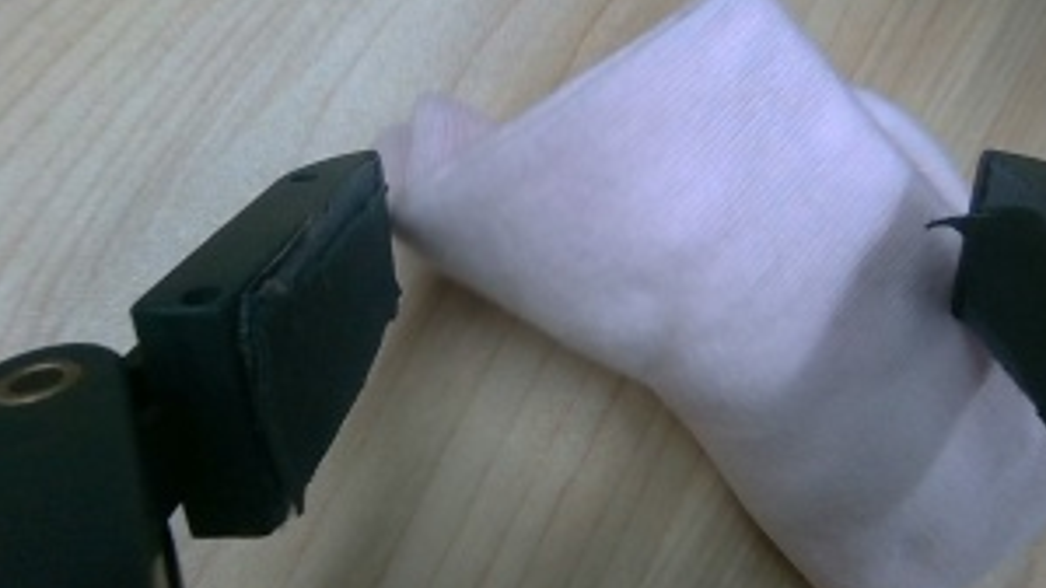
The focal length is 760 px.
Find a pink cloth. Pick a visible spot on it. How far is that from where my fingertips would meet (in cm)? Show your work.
Where the fingertips would meet: pixel (690, 220), depth ≈ 11.2 cm
Pink cloth: pixel (687, 215), depth ≈ 9.3 cm
Ahead = object depth - fingertip depth = 9.3 - 11.2 = -1.9 cm
Right of the fingertips ≈ -0.2 cm
Down from the fingertips ≈ -0.1 cm
Distance = √(ahead² + right² + down²) = √((-1.9)² + (-0.2)² + (-0.1)²) = 1.9 cm
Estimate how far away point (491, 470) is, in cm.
10.7
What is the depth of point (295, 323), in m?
0.069
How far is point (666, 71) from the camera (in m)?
0.093
